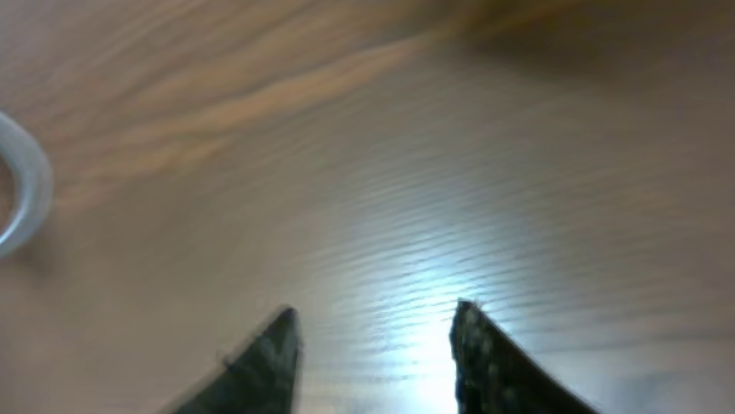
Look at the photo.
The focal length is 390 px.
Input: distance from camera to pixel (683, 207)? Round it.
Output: 17 centimetres.
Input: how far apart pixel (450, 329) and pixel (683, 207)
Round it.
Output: 13 centimetres.
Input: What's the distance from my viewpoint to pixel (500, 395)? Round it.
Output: 6 centimetres.
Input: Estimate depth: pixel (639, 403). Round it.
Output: 20 centimetres.
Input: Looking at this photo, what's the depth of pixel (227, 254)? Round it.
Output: 25 centimetres.
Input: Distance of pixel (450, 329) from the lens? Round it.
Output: 22 centimetres.
